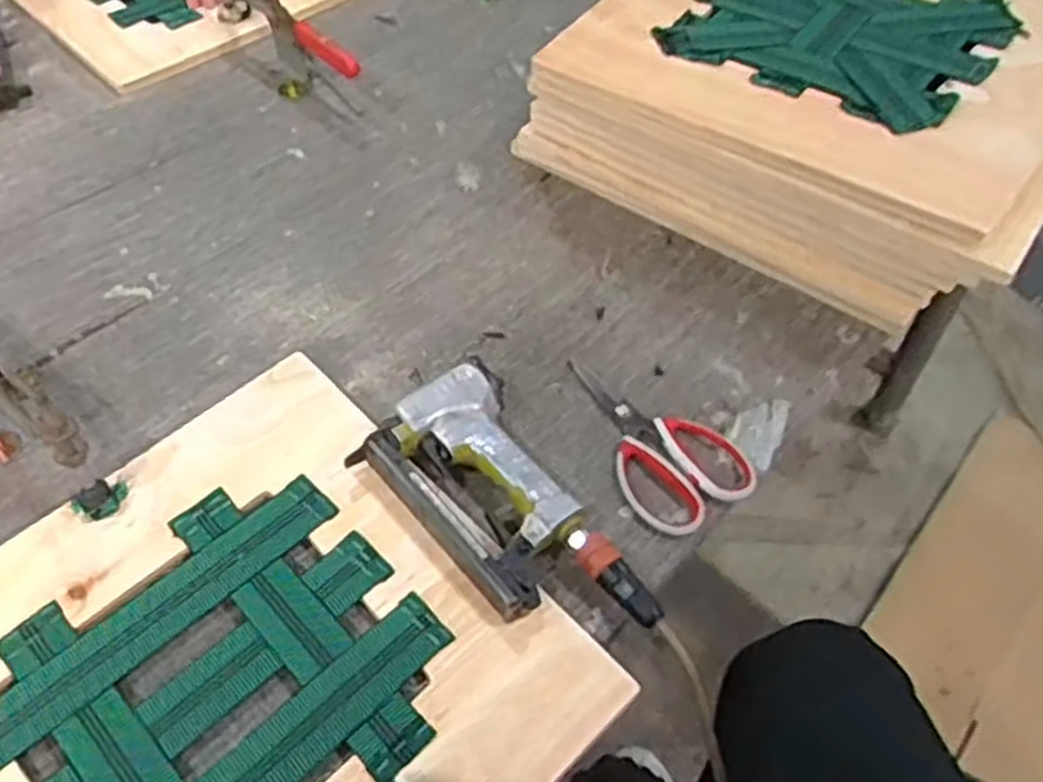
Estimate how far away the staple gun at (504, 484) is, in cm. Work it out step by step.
Opposite edges: (459, 362), (654, 629)
Physical span across the line of sight ≈ 24.9 cm
Apparent span = √((654 - 459)² + (629 - 362)²) = 331 px
Focal length ≈ 890 px
Depth = focal length × physical span / apparent span = 890 × 24.9 / 331 = 67.0 cm
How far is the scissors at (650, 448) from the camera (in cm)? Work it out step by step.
Opposite edges: (579, 384), (757, 471)
Physical span across the line of sight ≈ 16.3 cm
Apparent span = √((757 - 579)² + (471 - 384)²) = 198 px
Depth = focal length × physical span / apparent span = 890 × 16.3 / 198 = 73.3 cm
